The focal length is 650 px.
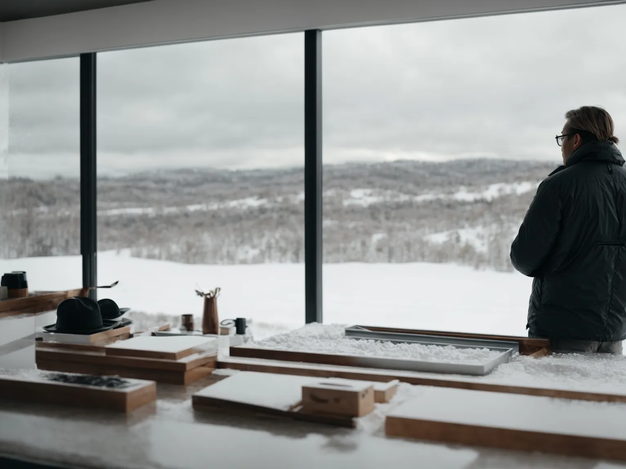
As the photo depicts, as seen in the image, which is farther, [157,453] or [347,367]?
[347,367]

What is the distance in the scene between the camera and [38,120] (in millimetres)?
5332

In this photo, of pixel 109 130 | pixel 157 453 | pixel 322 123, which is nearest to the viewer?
pixel 157 453

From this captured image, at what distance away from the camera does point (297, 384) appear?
154 centimetres

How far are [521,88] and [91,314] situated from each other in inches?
107

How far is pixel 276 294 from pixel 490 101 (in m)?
1.91

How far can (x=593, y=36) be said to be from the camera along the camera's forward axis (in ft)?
11.4

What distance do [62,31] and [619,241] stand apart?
4380 mm

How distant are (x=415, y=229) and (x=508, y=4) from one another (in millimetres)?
1427

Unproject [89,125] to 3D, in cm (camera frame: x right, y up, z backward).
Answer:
(-171, 84, -508)

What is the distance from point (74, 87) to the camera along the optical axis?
205 inches

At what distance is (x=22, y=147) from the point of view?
5.40 meters

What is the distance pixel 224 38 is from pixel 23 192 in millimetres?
2217

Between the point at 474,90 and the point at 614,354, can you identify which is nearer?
the point at 614,354

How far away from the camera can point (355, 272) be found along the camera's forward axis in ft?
14.0

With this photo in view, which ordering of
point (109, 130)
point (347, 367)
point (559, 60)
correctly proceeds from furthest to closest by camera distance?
point (109, 130), point (559, 60), point (347, 367)

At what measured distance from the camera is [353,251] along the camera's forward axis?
4.27 metres

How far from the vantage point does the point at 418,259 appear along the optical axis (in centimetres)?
410

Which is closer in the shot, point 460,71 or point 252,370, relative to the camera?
point 252,370

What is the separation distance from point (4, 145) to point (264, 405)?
4807 millimetres

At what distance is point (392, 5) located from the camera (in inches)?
153

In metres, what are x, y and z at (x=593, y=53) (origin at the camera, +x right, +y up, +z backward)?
(1.54, 0.99, -3.49)

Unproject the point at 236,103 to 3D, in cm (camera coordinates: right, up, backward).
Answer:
(-53, 92, -458)
